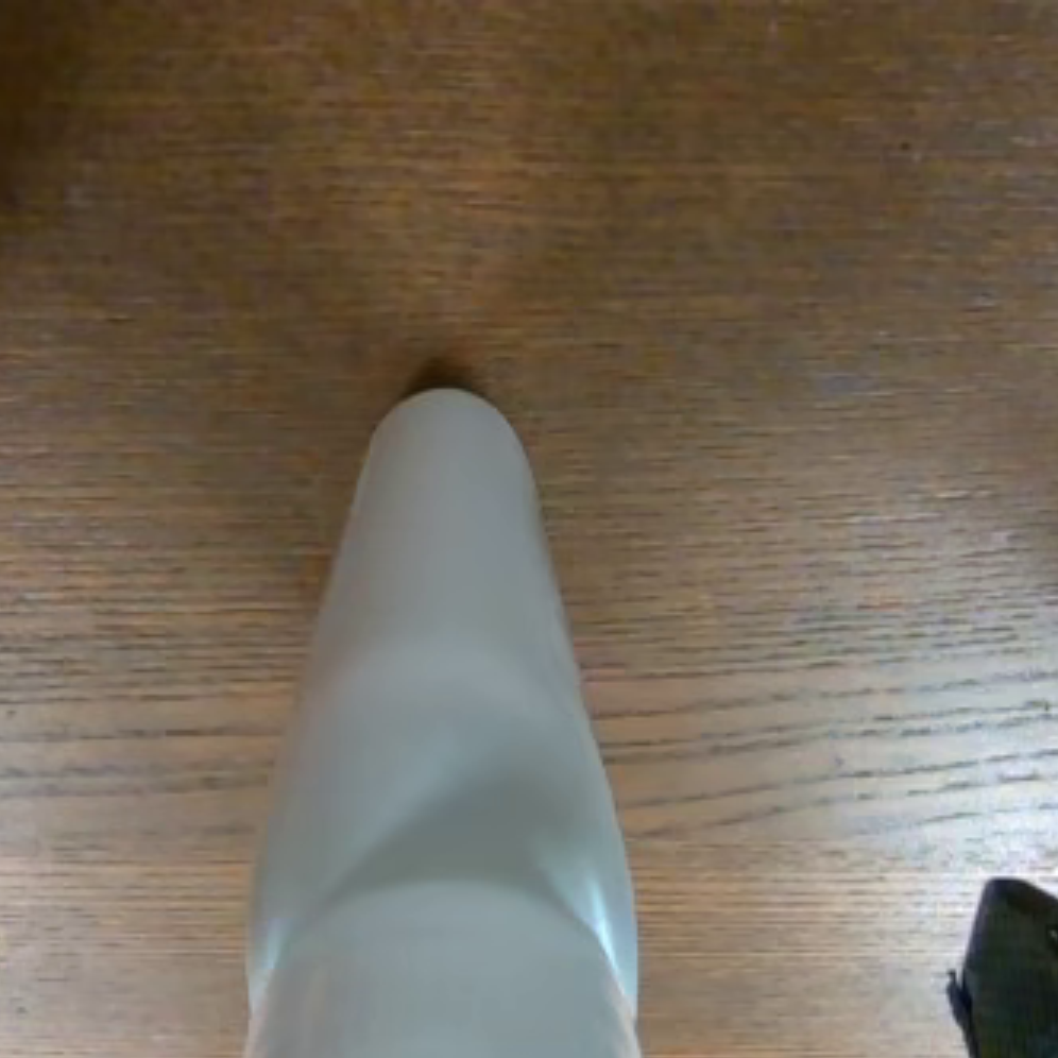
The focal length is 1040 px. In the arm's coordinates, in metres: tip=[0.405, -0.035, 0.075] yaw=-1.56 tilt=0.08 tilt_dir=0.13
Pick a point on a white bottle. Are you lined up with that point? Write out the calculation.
White bottle: at (447, 893)
Going straight down, the gripper lands at: (474, 591)
Gap right in the picture ≈ -0.001 m
Gap up in the picture ≈ 0.018 m (measured in the arm's xy plane; from this camera angle, the point appears below the landing spot)
Picture right, in the arm's axes = (cos(yaw), sin(yaw)) = (cos(-1.56), sin(-1.56)) = (0.011, -1.000)
Picture up, in the arm's axes = (-sin(yaw), cos(yaw)) = (1.000, 0.011)
Move = gap right * picture right + gap up * picture up = -0.001 * (0.011, -1.000) + 0.018 * (1.000, 0.011) = (0.018, 0.001) m
New position = tip + move = (0.405, -0.035) + (0.018, 0.001) = (0.423, -0.034) m
Length of the move = sqrt(0.018^2 + 0.001^2) = 0.018 m
Lined up (within 0.02 m)? 0.018 < 0.02, so yes
